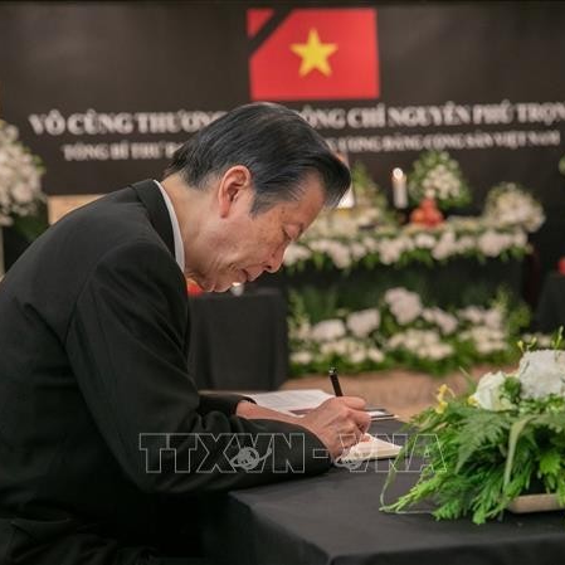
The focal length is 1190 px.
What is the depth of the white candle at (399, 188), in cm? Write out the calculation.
Edge pixels: (398, 167), (401, 209)
Real span ≈ 27.1 cm
Span in pixels = √((401 − 398)² + (209 − 167)²) = 42 px
Depth = focal length × real span / span in pixels = 1190 × 27.1 / 42 = 767.8 cm
